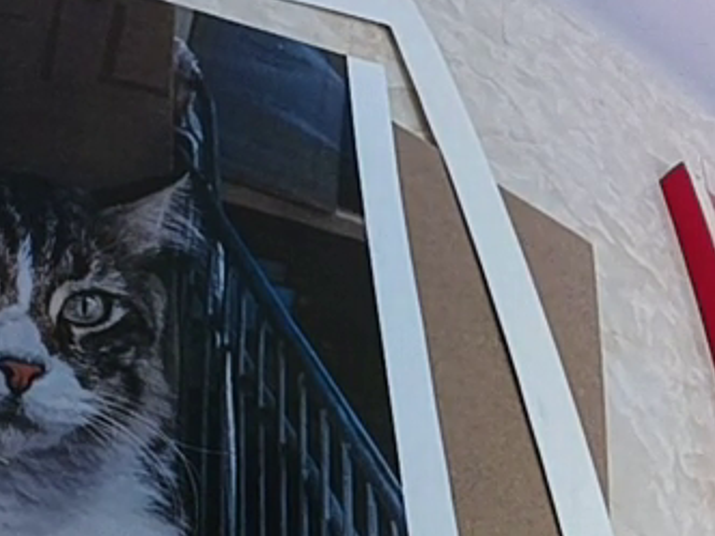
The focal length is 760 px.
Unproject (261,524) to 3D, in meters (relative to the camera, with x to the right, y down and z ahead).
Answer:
(-0.023, 0.061, 0.174)

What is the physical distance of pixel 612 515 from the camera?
0.25 meters

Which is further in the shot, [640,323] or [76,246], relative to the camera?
[640,323]

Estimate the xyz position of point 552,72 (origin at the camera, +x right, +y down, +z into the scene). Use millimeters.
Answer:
(109, -110, 407)

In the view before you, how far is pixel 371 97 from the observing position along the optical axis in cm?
28.8

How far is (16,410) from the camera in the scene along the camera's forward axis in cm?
15.6

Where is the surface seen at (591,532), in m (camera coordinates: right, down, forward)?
(0.078, 0.086, 0.232)

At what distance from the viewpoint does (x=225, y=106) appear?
0.798ft

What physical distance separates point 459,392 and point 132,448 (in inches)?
4.17

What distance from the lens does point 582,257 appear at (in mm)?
316

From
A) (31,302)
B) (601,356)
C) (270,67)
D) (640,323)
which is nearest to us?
(31,302)

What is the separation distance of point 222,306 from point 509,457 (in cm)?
10.1

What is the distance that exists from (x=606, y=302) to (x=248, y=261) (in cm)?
16.9

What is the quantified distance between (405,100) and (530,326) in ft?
0.34

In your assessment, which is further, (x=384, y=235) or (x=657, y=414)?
(x=657, y=414)

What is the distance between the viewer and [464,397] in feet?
0.76

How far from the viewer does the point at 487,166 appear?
316mm

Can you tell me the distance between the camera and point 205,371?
0.19 meters

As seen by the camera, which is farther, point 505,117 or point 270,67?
point 505,117

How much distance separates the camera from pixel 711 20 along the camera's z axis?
50.8 cm

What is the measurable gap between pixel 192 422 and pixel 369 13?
217 mm

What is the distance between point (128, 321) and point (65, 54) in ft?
0.31

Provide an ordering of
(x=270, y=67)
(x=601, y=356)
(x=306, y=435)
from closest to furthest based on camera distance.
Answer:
(x=306, y=435)
(x=270, y=67)
(x=601, y=356)
